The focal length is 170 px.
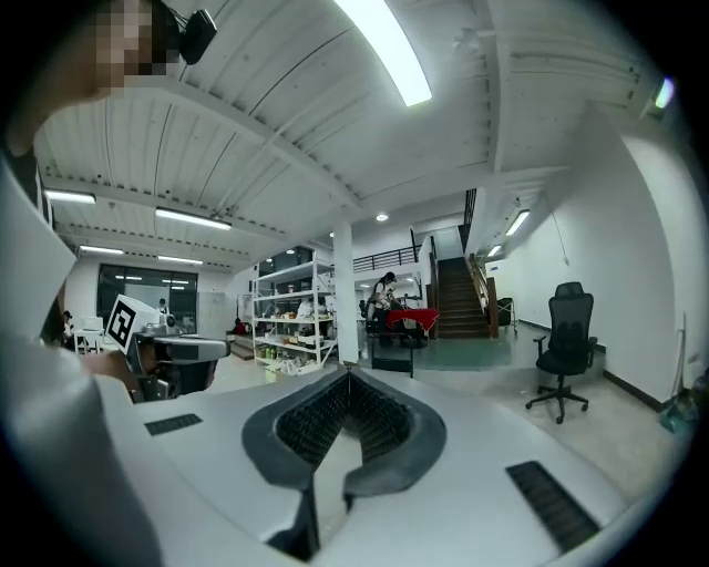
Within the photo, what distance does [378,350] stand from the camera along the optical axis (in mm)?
3243

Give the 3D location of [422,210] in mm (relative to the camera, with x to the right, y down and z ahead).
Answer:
(3285, -3483, 6876)

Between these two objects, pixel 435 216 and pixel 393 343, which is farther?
pixel 435 216

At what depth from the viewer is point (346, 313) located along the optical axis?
8.422ft

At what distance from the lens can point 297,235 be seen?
3404 mm

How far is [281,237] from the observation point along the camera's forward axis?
351.6 cm

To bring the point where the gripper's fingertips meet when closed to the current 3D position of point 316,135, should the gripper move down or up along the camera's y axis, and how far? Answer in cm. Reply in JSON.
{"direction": "up", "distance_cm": 160.0}

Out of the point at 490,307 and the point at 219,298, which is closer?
the point at 490,307

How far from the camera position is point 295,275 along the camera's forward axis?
300.9cm

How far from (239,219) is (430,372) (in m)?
4.023

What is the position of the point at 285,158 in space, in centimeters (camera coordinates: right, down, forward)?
(-67.7, -133.9, 142.5)

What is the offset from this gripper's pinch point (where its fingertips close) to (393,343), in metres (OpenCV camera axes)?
(0.982, 1.216, 3.479)

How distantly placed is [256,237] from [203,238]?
1.347 meters

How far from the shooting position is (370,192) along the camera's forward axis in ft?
7.756

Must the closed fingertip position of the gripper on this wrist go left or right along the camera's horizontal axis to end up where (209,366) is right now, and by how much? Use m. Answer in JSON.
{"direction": "left", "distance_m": 0.210}

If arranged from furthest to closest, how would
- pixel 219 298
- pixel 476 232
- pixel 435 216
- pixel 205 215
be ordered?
pixel 435 216, pixel 219 298, pixel 476 232, pixel 205 215

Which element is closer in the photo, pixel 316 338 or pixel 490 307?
pixel 316 338

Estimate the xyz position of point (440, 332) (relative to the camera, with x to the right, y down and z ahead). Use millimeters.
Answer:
(2149, 1085, 3646)

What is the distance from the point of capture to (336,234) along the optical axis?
278.3 centimetres

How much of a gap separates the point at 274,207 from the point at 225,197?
897 millimetres

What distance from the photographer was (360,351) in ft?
10.333

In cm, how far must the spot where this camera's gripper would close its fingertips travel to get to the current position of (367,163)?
231.7

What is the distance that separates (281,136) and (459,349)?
394.7cm

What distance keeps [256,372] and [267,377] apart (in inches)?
24.95

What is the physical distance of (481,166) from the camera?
156.7 centimetres

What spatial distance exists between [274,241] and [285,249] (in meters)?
0.382

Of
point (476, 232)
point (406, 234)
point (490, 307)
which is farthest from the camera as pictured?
point (406, 234)
